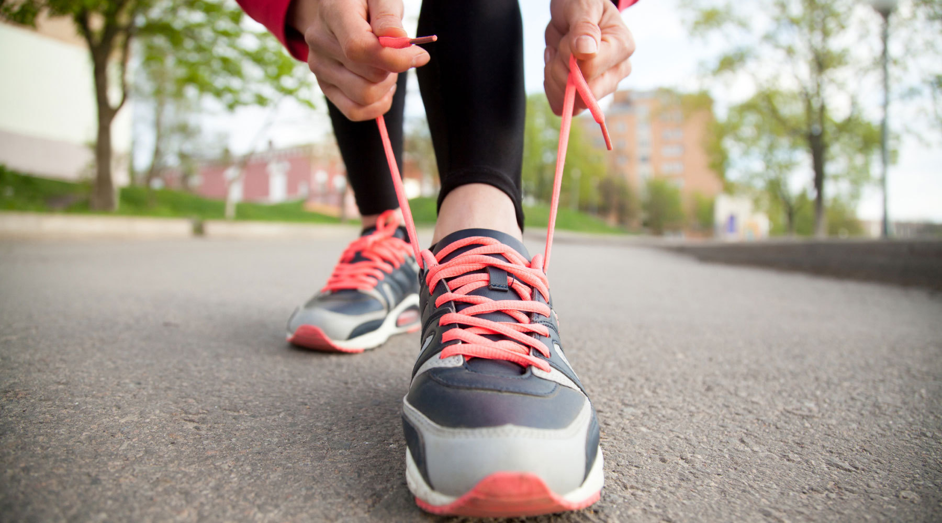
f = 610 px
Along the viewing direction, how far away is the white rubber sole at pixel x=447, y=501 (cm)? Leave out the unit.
31.2
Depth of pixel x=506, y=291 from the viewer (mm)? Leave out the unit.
423
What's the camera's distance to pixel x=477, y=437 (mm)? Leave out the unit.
322
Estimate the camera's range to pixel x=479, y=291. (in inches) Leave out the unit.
16.6
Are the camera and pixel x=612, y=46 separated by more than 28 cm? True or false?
true
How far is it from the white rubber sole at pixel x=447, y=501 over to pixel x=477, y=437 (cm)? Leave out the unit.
3.5
